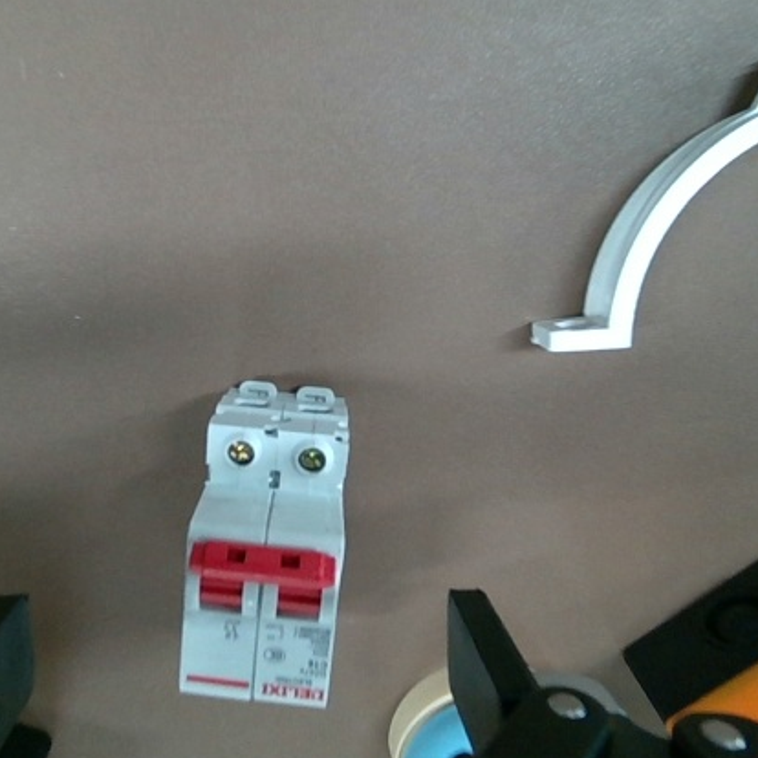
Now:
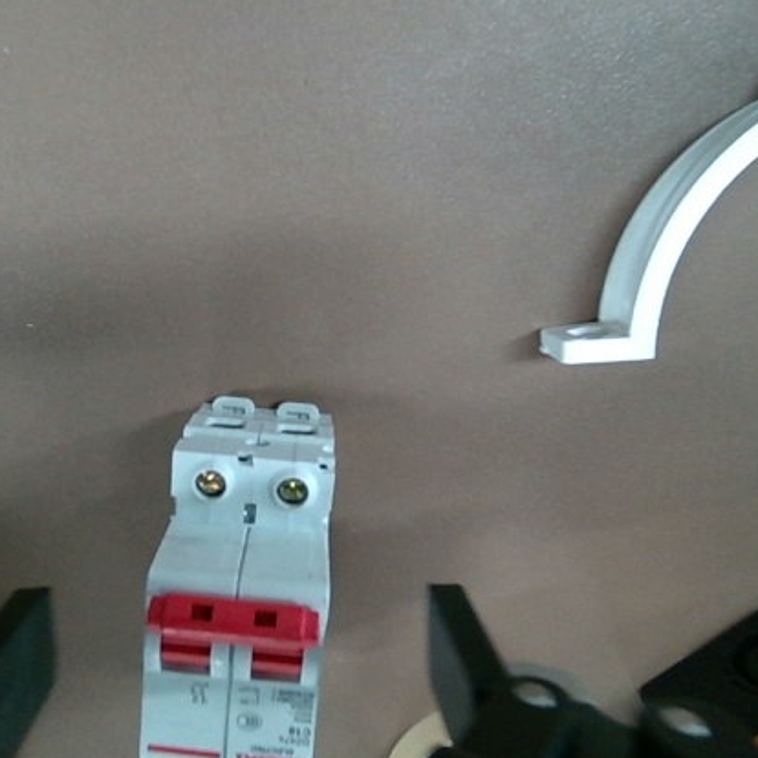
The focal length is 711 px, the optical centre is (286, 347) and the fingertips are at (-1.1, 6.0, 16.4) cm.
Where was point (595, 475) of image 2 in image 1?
[582, 453]
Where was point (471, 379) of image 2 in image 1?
[470, 367]
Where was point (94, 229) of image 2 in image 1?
[135, 232]
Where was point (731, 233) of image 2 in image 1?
[701, 237]
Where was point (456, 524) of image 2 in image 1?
[457, 498]
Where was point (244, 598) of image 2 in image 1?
[272, 545]
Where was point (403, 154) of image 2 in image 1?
[410, 167]
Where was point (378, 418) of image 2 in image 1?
[386, 401]
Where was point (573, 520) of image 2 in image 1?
[562, 495]
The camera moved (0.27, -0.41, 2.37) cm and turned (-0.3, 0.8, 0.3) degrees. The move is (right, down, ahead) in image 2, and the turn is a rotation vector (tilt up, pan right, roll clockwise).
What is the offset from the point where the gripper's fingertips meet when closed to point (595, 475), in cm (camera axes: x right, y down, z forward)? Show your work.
Same point in image 1: (582, 453)
Lens distortion: small
Corrected for the turn = (582, 453) rotated by (0.3, -0.8, -0.3) degrees = (571, 447)
Parallax in y = 447 - 475 = -28 px
Pixels from centre = 447 - 347 = 100 px
Depth = (focal length * move down - pixels from centre * move ahead) / parallax = (711 * (-0.41) - 100 * 2.37) / (-28) = (-291.51 - 237) / (-28) = -528.51 / (-28) = 18.9 cm
Right of the camera = (x - centre x) * depth / focal length = (595 - 286) * 18.9 / 711 = 8.2 cm
Down from the camera = (y - centre y) * depth / focal length = (475 - 347) * 18.9 / 711 = 3.4 cm
Offset = (right, down, depth) - fingertips = (8.2, 3.4, 18.9) - (-1.1, 6.0, 16.4) = (9.3, -2.6, 2.5) cm
Between the fingers? no
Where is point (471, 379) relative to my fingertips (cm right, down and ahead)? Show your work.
Same point in image 1: (470, 367)
Lens distortion: small
Corrected for the turn = (470, 367) rotated by (0.3, -0.8, -0.3) degrees = (460, 362)
Parallax in y = 362 - 379 = -17 px
Pixels from centre = 362 - 347 = 15 px
Depth = (focal length * move down - pixels from centre * move ahead) / parallax = (711 * (-0.41) - 15 * 2.37) / (-17) = (-291.51 - 35.55) / (-17) = -327.06 / (-17) = 19.2 cm
Right of the camera = (x - centre x) * depth / focal length = (471 - 286) * 19.2 / 711 = 5.0 cm
Down from the camera = (y - centre y) * depth / focal length = (379 - 347) * 19.2 / 711 = 0.9 cm
Offset = (right, down, depth) - fingertips = (5.0, 0.9, 19.2) - (-1.1, 6.0, 16.4) = (6.1, -5.1, 2.8) cm
Between the fingers? no
